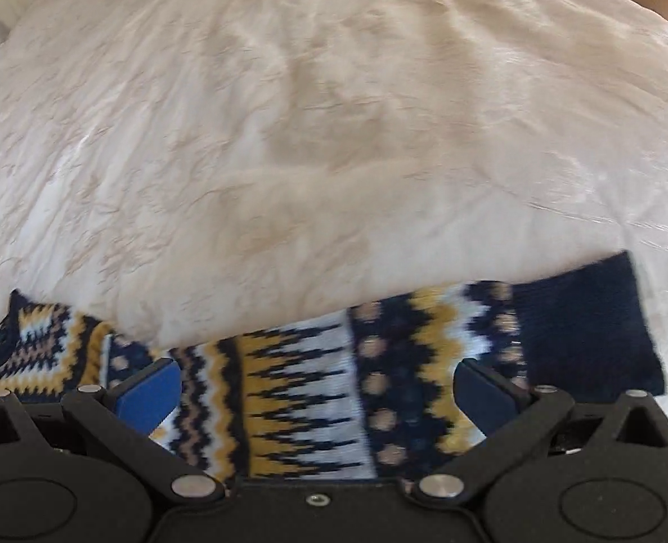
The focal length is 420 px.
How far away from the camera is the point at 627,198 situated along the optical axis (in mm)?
179

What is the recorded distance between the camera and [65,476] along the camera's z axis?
0.052 metres

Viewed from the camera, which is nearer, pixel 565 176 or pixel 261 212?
pixel 565 176

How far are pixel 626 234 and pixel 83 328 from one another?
43.0 centimetres

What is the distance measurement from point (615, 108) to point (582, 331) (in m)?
0.170

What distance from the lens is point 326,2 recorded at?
21.14 inches

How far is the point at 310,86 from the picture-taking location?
0.408 m

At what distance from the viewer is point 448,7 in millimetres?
434

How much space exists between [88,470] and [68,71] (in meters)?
0.940

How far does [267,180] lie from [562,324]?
25.9 centimetres

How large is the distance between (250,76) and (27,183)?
0.396 m

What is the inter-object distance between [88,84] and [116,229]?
16.84 inches

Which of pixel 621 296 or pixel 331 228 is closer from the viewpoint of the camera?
pixel 621 296

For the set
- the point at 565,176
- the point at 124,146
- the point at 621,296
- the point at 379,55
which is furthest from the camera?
the point at 124,146

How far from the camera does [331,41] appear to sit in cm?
46.5

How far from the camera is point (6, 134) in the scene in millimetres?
648

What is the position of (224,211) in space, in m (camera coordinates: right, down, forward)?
(-0.095, -0.053, 0.357)

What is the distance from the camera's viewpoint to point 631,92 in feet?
0.732

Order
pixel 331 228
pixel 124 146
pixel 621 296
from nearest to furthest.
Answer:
pixel 621 296 < pixel 331 228 < pixel 124 146

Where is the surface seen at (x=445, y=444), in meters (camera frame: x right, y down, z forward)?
(0.048, 0.074, 0.166)

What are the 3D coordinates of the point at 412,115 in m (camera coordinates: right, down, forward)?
(0.058, -0.113, 0.288)

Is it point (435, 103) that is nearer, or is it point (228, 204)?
point (435, 103)

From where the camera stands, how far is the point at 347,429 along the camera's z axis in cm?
19.1
